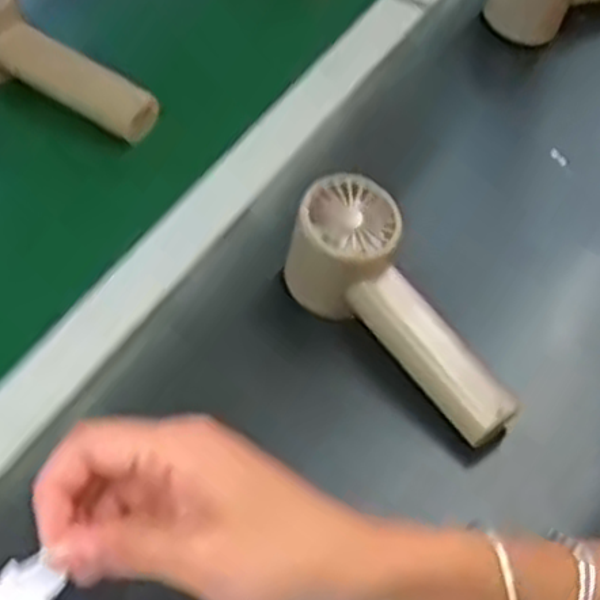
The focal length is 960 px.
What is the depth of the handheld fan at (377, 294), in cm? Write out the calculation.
Endpoints: (317, 179), (480, 448)
Actual span ≈ 17.3 cm
Span in the image = √((480 - 317)² + (448 - 179)²) = 315 px
Depth = focal length · actual span / span in the image = 960 · 17.3 / 315 = 52.7 cm
